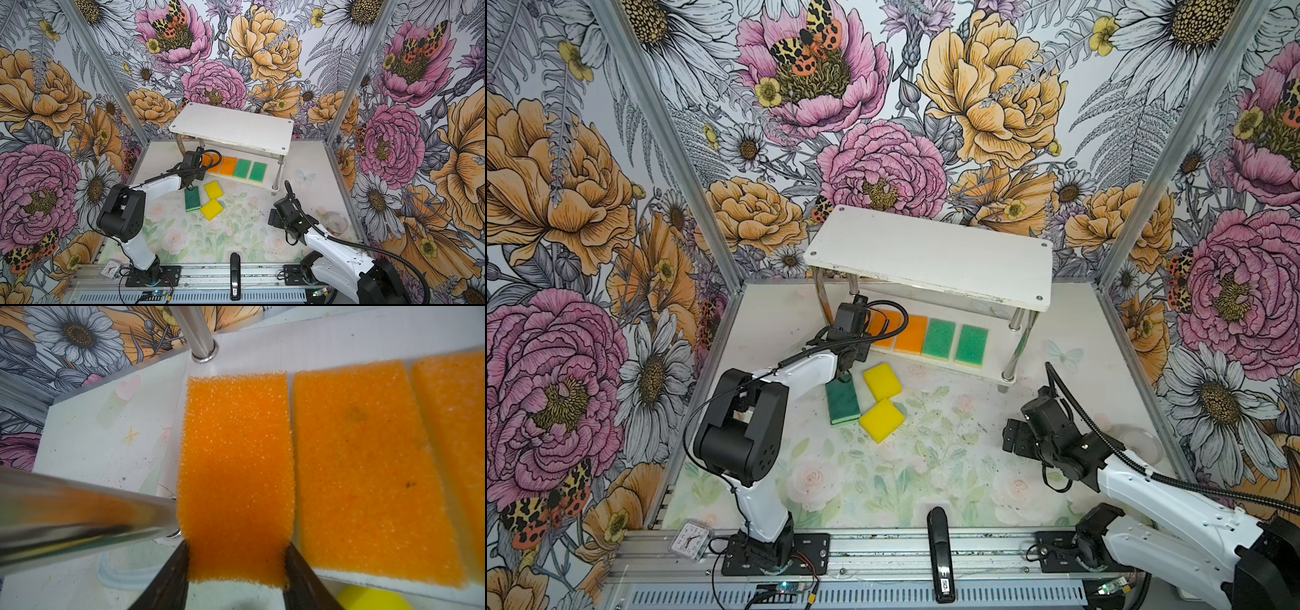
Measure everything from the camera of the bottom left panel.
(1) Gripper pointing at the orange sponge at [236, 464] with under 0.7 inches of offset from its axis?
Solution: No.
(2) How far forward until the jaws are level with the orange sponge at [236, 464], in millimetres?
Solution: Only counting the approach direction, the orange sponge at [236, 464] is forward of the fingertip plane by 25 millimetres.
